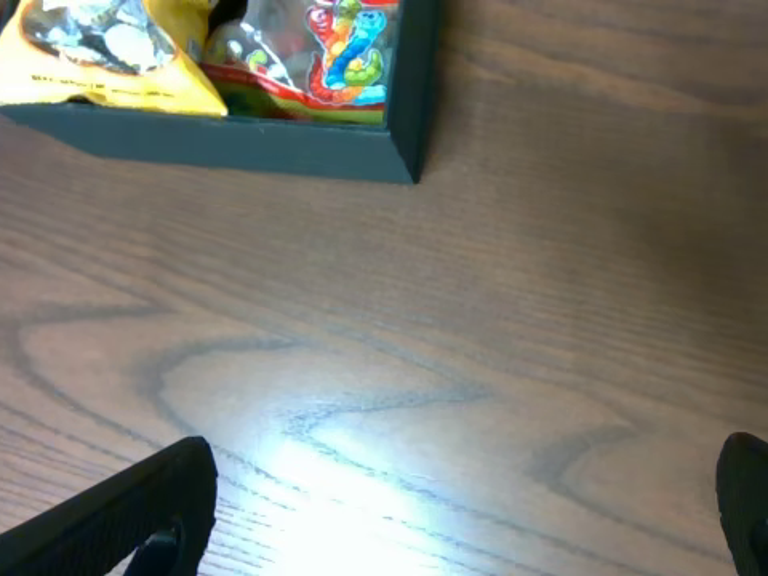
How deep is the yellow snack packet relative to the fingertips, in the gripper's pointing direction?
19 centimetres
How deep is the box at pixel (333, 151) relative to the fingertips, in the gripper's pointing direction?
19 centimetres
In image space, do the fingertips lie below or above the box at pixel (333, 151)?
below
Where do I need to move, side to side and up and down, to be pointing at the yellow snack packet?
left by 17 centimetres; up by 7 centimetres
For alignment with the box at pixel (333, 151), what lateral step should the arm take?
left by 6 centimetres
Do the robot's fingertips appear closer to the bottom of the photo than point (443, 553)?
no
